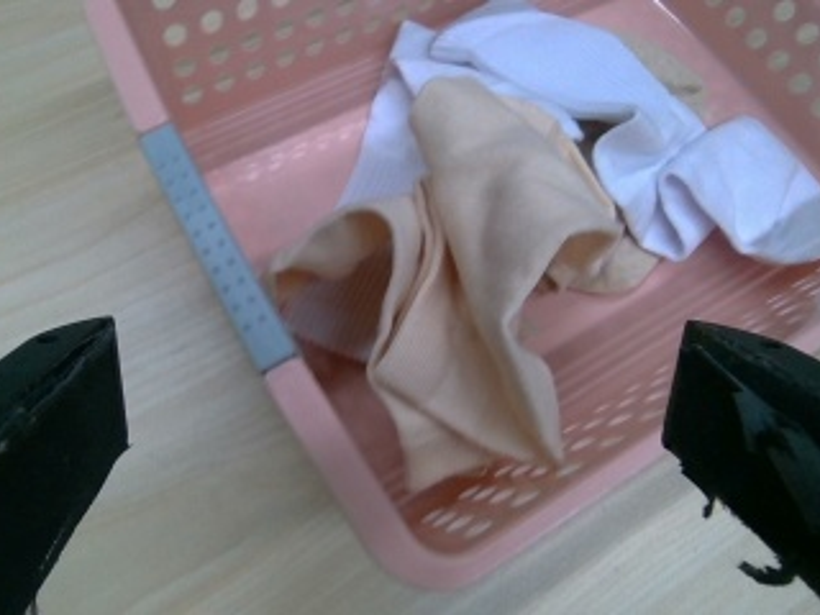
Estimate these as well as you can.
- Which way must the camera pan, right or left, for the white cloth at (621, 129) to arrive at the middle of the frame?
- right
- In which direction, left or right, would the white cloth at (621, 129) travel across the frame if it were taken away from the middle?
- right
